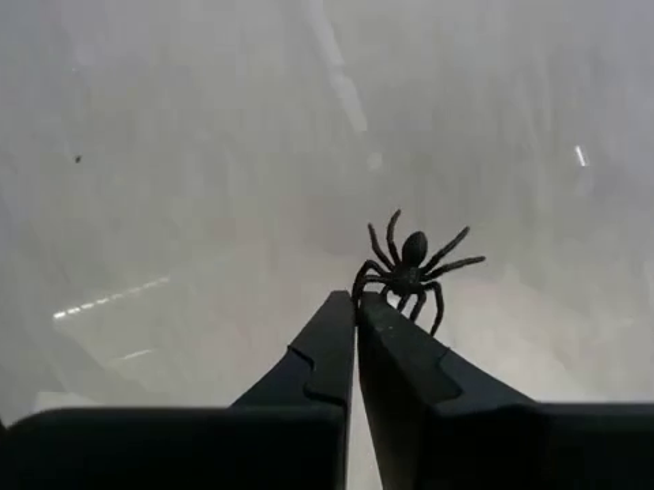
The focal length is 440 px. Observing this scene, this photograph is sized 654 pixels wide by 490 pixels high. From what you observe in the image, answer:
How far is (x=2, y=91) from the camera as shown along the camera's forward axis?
159 millimetres

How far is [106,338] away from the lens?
17.6 cm

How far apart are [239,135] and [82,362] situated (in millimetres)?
120

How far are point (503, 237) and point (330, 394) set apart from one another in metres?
0.09

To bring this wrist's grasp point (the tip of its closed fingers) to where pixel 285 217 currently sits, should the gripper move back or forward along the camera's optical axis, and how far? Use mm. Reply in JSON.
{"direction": "forward", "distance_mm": 34}

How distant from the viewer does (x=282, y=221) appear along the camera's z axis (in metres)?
0.14

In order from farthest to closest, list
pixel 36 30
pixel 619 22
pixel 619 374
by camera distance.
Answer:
1. pixel 36 30
2. pixel 619 374
3. pixel 619 22

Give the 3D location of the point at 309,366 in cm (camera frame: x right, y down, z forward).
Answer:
(-0.3, 1.9, 6.9)

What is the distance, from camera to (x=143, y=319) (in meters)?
0.17

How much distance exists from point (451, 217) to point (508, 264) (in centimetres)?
2.1

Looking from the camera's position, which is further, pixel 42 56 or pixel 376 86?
pixel 42 56

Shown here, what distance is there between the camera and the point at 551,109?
116 millimetres

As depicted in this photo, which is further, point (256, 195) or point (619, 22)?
point (256, 195)

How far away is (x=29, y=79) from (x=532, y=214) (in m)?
0.17

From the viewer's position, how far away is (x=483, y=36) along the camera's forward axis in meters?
0.12

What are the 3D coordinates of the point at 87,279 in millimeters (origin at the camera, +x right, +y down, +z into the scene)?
(-93, 14, 171)

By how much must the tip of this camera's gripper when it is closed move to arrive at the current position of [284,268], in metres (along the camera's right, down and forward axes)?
(-0.023, -0.010, 0.039)

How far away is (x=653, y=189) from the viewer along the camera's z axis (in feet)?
0.38

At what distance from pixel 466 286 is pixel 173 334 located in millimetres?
107

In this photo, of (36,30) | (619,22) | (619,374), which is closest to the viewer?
(619,22)

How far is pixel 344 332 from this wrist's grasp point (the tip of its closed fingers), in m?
0.03

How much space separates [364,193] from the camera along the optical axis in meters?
0.14

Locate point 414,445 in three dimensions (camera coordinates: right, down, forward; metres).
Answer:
(0.013, 0.030, 0.067)

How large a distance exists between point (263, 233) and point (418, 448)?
3.72 inches

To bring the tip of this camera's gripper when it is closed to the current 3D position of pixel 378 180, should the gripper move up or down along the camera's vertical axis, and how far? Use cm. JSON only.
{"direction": "up", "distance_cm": 3.7}

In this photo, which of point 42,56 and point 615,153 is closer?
point 615,153

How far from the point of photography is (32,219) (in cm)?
17.1
